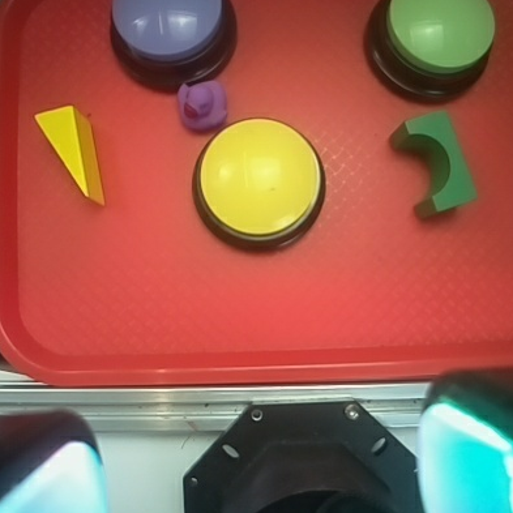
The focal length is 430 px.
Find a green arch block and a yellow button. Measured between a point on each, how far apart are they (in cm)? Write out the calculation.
Green arch block: at (436, 163), depth ≈ 28.2 cm
Yellow button: at (260, 179), depth ≈ 26.3 cm
Gap across the image ≈ 11.8 cm
Depth gap = 28.2 − 26.3 = 1.9 cm
Distance = √(gap across the image² + depth gap²) = √(11.8² + 1.9²) = 12.0 cm
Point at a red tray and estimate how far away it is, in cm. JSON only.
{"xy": [265, 319], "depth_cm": 28.8}
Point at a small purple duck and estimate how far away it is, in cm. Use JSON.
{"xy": [202, 103], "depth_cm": 26.9}
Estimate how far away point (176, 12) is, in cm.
26.1
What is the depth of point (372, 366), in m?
0.28
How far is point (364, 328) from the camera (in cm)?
28.9
